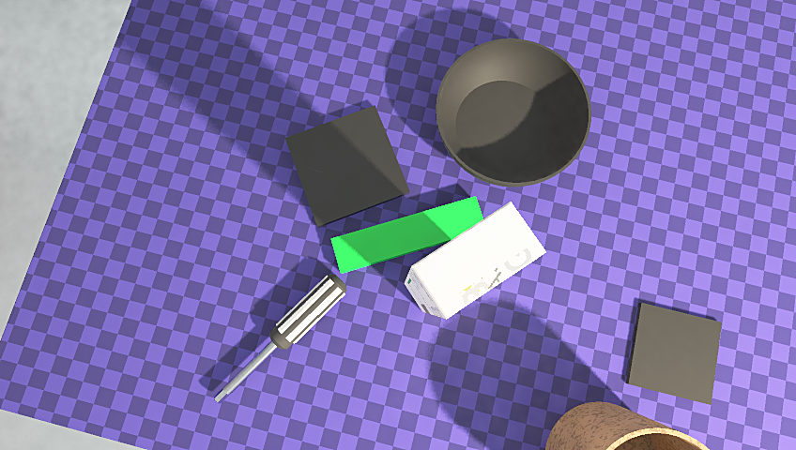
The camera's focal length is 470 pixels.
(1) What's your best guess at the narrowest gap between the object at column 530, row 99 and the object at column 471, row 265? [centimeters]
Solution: Around 5.4 cm.
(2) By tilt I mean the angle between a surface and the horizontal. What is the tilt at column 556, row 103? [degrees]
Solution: Around 47 degrees.
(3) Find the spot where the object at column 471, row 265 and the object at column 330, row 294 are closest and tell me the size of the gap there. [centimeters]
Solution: Around 4.7 cm.
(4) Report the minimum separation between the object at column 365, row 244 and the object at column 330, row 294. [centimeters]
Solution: Around 0.4 cm.
